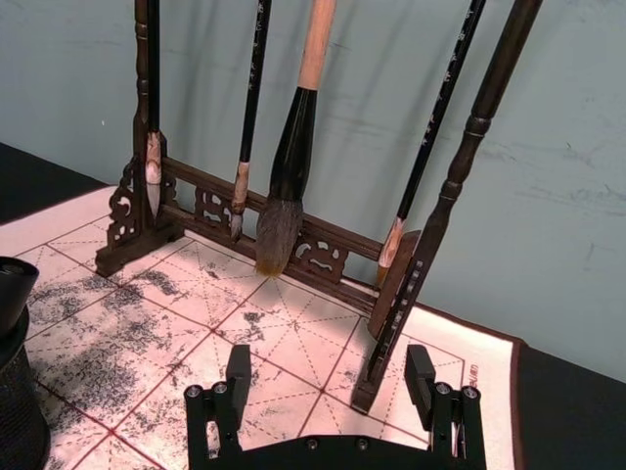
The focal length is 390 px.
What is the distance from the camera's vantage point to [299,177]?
254 millimetres

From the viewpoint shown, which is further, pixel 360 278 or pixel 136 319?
pixel 360 278

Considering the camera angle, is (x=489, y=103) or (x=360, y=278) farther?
(x=360, y=278)

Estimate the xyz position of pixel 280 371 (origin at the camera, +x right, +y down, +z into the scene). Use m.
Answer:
(-0.023, 0.104, 0.292)

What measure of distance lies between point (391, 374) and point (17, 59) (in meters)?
0.56

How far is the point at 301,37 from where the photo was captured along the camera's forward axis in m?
0.35

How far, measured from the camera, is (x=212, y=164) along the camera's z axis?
1.421 ft

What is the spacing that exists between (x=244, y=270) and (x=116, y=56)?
0.907 ft

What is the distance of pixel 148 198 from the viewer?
1.084ft

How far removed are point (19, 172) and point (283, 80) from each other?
1.152 ft

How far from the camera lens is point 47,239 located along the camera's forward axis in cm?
37.0

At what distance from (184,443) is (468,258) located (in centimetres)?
29.0

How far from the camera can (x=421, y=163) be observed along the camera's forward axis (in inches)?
8.94

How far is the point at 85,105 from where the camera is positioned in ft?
1.51

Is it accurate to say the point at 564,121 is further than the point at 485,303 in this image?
No

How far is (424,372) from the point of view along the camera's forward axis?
0.472 feet

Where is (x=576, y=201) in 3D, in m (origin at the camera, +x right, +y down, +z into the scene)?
(0.226, -0.029, 0.324)

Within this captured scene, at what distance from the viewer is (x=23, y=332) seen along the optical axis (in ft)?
0.56

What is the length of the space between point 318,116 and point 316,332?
20.2 centimetres

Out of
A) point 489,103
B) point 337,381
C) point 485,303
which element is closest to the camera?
point 489,103

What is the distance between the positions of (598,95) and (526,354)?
23.1 cm

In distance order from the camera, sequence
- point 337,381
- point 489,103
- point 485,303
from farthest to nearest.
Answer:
point 485,303
point 337,381
point 489,103

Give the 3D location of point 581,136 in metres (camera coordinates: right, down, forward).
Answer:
(0.216, -0.078, 0.304)
